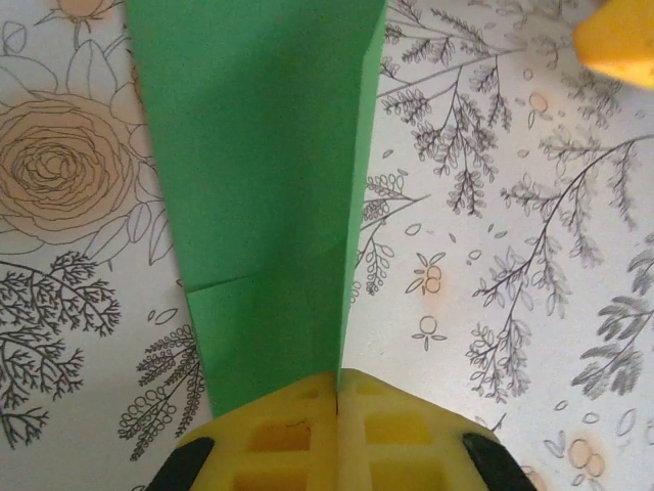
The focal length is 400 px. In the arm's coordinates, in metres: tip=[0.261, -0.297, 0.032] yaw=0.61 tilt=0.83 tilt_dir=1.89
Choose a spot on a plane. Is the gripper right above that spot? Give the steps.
Plane: pixel (257, 205)
Where the gripper would land: (321, 391)
Gap right in the image ≈ -0.020 m
Gap up in the image ≈ 0.052 m
Image right, in the arm's axes = (cos(yaw), sin(yaw)) = (cos(0.61), sin(0.61)) = (0.820, 0.573)
Image up, in the arm's axes = (-sin(yaw), cos(yaw)) = (-0.573, 0.820)
Move = gap right × image right + gap up × image up = -0.020 × (0.820, 0.573) + 0.052 × (-0.573, 0.820) = (-0.046, 0.031) m
New position = tip + move = (0.261, -0.297) + (-0.046, 0.031) = (0.215, -0.266) m
Length of the move = √((-0.046)² + 0.031²) = 0.055 m
Lined up (within 0.02 m)? 0.055 ≥ 0.02, so no
